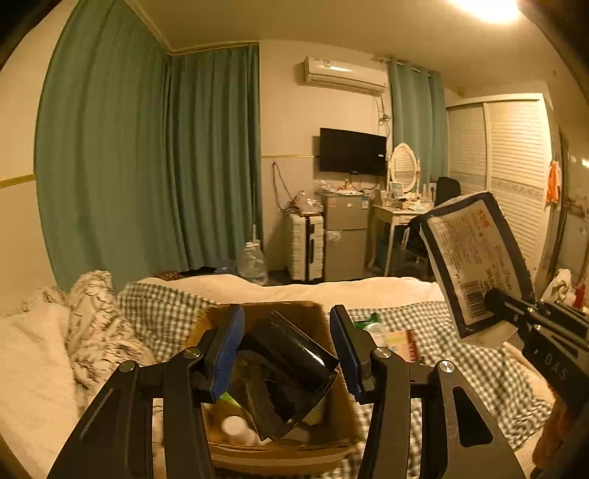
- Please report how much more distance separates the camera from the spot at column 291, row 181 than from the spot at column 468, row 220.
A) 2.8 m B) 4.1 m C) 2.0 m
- C
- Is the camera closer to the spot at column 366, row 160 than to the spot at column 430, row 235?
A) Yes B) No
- B
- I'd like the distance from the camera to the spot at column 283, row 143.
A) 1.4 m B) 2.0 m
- B
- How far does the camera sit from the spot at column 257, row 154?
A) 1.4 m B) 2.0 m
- B
